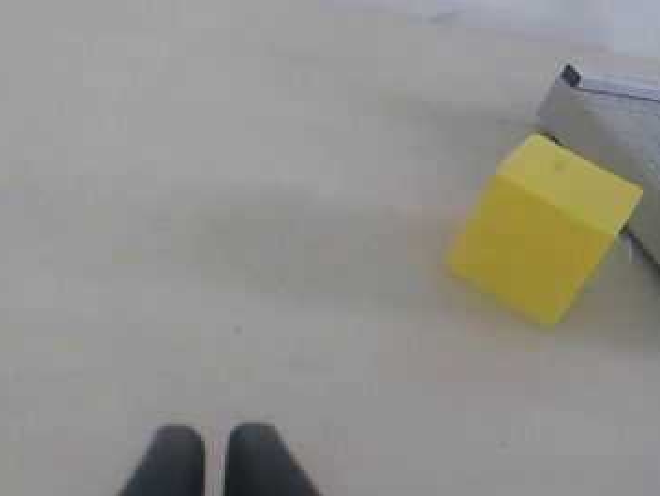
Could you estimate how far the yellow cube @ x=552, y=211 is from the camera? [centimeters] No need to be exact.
It's roughly 41 cm from the lens.
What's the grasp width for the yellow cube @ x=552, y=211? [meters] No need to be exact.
Maybe 0.06 m.
